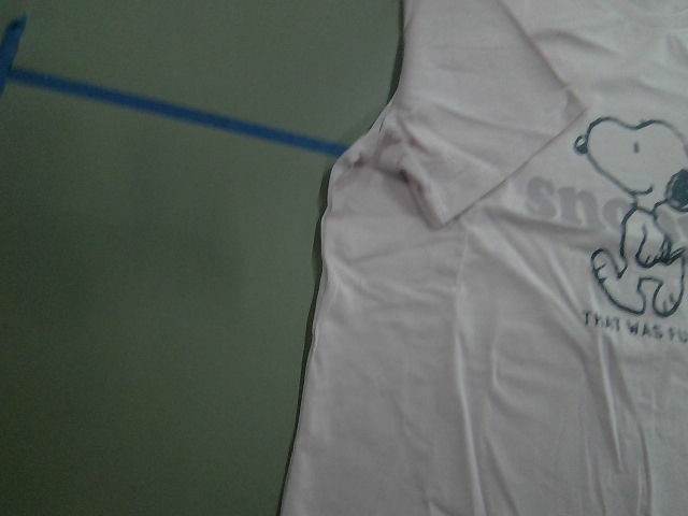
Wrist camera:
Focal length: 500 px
Camera-to-pixel <116, 434> range, in centimeters? Tell me briefly. Answer: The distance from the camera to pixel <116, 434> is 27.9 cm.
Camera-to-pixel <542, 242> range, in centimeters? Tell me briefly. Answer: The distance from the camera to pixel <542, 242> is 36.4 cm.
Camera-to-pixel <180, 19> range, in centimeters? Tell me briefly. Answer: The distance from the camera to pixel <180, 19> is 32.7 cm.
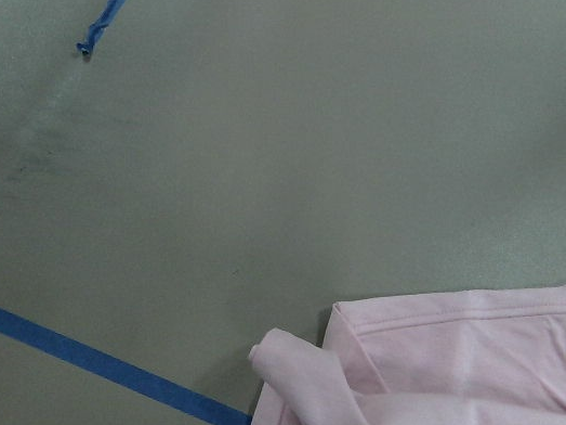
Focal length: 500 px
Camera-to-pixel <109, 303> range, in centimeters? Tell me briefly. Answer: The distance from the camera to pixel <109, 303> is 24.4 cm.
Camera-to-pixel <319, 11> range, in centimeters? Tell me briefly. Answer: The distance from the camera to pixel <319, 11> is 32.3 cm.
Camera-to-pixel <10, 15> range, in centimeters? Tell me briefly. Answer: The distance from the camera to pixel <10, 15> is 29.7 cm.
